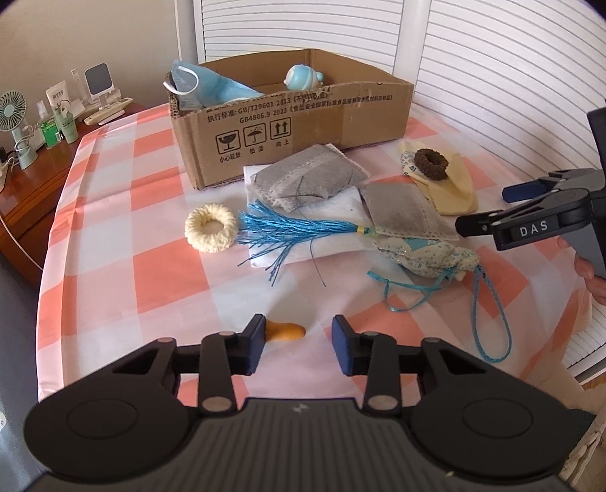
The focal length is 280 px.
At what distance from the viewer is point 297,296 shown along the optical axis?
0.595 feet

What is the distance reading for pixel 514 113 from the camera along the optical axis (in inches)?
13.46

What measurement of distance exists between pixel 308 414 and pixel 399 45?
0.585m

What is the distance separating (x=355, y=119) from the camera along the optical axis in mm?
264

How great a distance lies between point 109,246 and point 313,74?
1.121 feet

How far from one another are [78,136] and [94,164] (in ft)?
1.179

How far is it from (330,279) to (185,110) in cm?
24.5

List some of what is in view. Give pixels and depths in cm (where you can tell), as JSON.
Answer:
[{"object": "wooden nightstand", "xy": [34, 182]}, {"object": "cream scrunchie", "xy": [212, 227], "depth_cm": 21.2}, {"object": "blue mask", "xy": [205, 91], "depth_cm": 29.2}, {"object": "cardboard box", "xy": [288, 125], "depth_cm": 23.8}, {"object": "patterned pouch", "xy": [424, 254], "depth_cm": 17.4}, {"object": "blue toy", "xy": [303, 78], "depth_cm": 34.4}]

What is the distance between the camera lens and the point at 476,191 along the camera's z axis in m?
0.262

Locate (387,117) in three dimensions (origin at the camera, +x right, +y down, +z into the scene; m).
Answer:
(0.098, -0.153, 0.279)

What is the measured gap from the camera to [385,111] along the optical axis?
272mm

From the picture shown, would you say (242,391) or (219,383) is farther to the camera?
(242,391)

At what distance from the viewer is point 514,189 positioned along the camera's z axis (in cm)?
24.2

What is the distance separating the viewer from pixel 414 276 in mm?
189

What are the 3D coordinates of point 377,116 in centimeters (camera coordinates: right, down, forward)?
(8.4, -15.0, 27.2)

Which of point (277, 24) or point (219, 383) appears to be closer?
point (219, 383)

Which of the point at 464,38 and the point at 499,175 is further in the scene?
the point at 464,38

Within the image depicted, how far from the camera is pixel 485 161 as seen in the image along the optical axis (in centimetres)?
30.8
